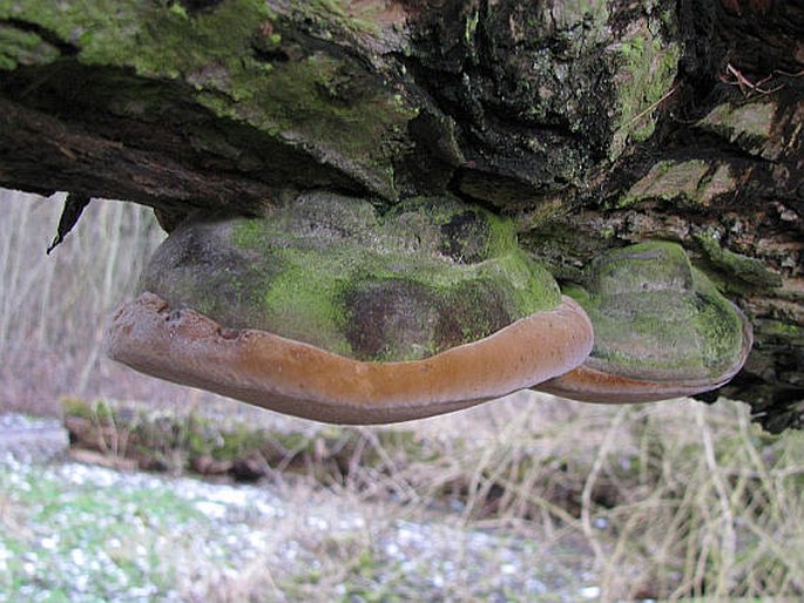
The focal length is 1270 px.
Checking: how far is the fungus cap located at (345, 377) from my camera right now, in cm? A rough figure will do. 48 centimeters.
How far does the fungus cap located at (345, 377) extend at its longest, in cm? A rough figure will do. 18 centimeters.
